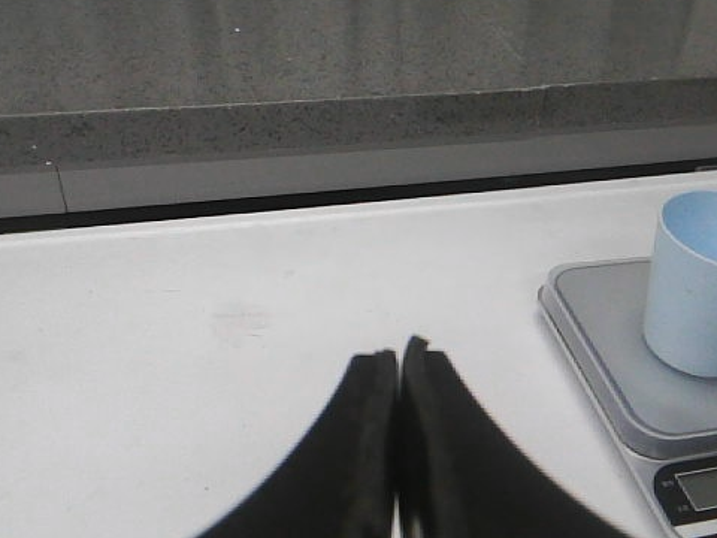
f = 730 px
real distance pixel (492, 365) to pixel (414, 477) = 14.6 in
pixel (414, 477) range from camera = 3.7 in
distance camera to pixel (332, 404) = 4.0 in
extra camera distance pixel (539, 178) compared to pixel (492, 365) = 7.2 in
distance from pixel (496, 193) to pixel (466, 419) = 21.5 in
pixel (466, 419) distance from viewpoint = 3.7 in
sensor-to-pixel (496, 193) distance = 24.5 in
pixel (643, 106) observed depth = 23.2 in
